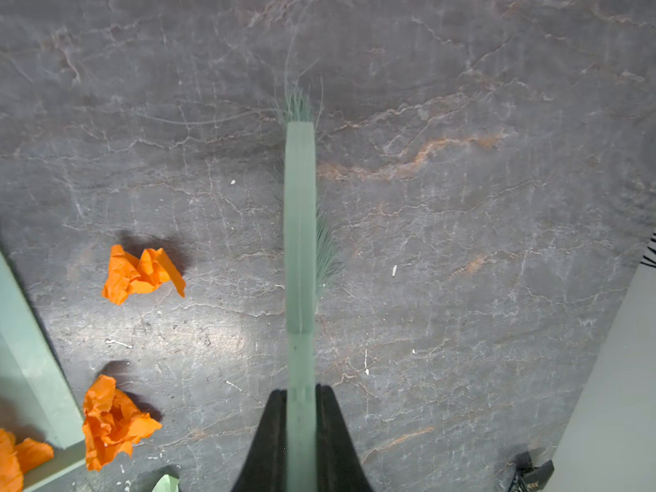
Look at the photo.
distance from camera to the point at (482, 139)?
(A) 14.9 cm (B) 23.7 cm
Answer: (B)
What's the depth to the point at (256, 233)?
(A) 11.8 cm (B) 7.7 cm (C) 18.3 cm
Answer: (C)
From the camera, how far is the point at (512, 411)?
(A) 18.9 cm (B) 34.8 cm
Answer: (B)
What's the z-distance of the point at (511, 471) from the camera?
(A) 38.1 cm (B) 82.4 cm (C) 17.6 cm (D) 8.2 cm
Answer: (A)
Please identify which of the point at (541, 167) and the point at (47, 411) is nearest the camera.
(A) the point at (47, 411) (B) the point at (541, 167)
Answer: (A)
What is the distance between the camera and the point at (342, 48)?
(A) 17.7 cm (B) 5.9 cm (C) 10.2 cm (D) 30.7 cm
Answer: (A)
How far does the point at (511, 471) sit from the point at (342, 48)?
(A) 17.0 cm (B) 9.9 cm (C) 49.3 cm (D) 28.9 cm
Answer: (C)
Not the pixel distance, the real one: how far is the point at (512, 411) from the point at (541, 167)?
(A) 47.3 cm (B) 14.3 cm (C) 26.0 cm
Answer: (C)
